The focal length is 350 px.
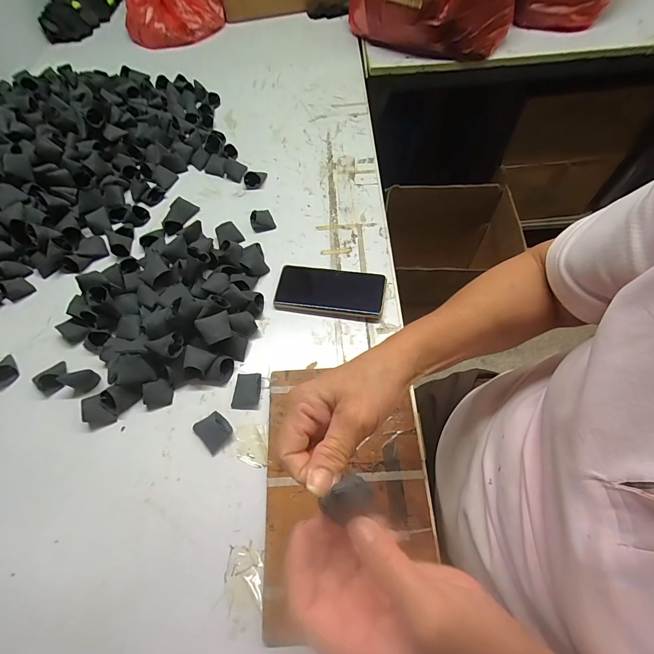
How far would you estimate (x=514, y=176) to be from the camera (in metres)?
1.110

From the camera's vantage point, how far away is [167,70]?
81.8 cm

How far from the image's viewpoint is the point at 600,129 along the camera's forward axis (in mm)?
1057

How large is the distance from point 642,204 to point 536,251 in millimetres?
101

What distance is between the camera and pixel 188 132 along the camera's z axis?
718 mm

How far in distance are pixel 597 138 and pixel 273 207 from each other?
1122 millimetres

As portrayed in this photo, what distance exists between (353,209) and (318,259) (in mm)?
129

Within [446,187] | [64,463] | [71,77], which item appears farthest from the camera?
[446,187]

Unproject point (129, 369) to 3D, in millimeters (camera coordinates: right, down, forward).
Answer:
(-248, 54, 434)

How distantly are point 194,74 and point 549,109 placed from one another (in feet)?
3.089

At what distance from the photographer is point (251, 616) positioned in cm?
34.9

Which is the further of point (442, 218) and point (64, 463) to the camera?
point (442, 218)

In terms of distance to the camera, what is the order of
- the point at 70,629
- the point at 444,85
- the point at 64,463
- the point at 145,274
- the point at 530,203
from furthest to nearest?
the point at 530,203, the point at 444,85, the point at 145,274, the point at 64,463, the point at 70,629

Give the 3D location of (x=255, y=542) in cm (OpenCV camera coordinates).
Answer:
(-7.8, 23.6, 37.8)

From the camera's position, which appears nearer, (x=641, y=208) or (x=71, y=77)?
(x=641, y=208)

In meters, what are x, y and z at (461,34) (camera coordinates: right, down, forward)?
(0.296, -0.646, 0.762)

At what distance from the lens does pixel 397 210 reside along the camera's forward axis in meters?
1.148

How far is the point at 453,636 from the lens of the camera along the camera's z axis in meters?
0.151

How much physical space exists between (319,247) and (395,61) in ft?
1.847

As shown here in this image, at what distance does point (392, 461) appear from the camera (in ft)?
1.318

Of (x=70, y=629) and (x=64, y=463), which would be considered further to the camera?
(x=64, y=463)

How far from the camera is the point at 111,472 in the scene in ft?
1.387

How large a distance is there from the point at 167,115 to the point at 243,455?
723mm
